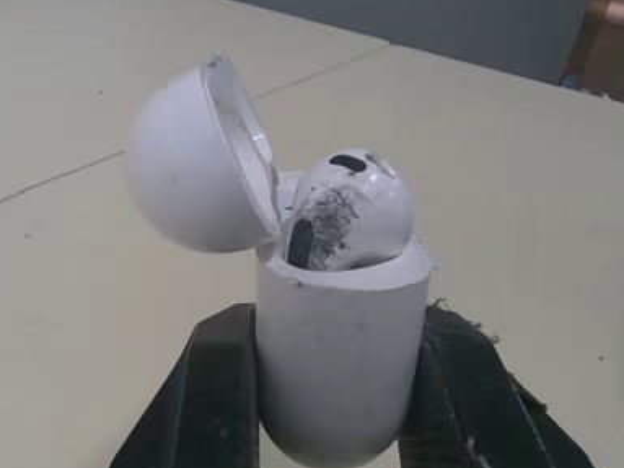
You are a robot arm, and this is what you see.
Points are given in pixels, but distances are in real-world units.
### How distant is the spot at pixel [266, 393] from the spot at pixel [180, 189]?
0.027 m.

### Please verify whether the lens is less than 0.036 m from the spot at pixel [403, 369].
No.

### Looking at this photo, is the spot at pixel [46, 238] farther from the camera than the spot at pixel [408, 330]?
Yes.

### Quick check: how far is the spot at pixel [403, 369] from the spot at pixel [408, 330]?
0.005 m.

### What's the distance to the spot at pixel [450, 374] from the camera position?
0.071 m.

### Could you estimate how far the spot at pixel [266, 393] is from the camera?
0.077 m.

